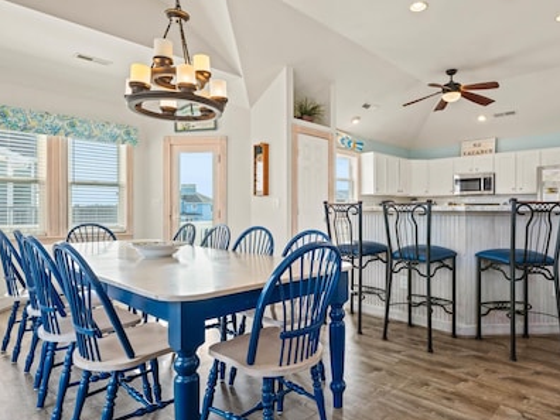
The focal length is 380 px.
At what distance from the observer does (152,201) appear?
5.93 meters

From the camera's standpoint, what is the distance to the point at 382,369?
8.43 ft

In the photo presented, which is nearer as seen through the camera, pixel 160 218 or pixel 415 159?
pixel 160 218

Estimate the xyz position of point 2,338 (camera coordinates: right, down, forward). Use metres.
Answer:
(-2.39, 1.12, 3.59)

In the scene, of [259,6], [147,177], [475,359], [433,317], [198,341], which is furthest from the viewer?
[147,177]

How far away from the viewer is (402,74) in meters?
5.64

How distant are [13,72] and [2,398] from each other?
392 centimetres

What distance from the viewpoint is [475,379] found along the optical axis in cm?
235

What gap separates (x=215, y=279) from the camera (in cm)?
178

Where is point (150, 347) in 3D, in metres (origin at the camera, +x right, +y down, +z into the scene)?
(-0.58, 0.62, 1.80)

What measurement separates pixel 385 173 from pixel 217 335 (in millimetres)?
4808

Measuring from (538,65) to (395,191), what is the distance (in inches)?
124

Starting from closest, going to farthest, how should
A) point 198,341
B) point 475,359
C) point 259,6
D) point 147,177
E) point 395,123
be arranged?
point 198,341, point 475,359, point 259,6, point 147,177, point 395,123

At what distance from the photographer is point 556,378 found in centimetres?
231

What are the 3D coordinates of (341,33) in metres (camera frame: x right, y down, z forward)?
(0.77, -2.15, 4.59)

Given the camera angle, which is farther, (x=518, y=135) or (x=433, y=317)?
(x=518, y=135)

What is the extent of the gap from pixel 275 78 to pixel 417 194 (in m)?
4.31

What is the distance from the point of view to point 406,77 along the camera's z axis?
5.73m

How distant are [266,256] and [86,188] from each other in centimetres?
391

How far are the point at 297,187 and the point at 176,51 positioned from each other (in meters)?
2.12

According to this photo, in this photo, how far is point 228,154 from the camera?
5588 mm

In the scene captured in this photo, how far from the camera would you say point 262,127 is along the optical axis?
5201 mm

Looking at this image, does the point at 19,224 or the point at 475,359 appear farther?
the point at 19,224
